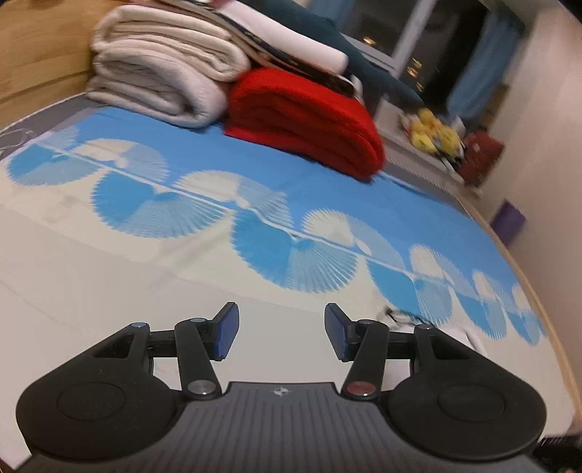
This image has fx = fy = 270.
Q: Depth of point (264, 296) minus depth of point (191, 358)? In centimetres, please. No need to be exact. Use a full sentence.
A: The front-to-back separation from point (191, 358) back to point (264, 296) is 31 centimeters.
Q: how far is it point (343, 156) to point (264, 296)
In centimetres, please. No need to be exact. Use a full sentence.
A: The direct distance between point (343, 156) and point (264, 296) works out to 63 centimeters.
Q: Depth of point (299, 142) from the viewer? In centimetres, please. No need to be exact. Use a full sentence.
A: The camera is separated from point (299, 142) by 82 centimeters.
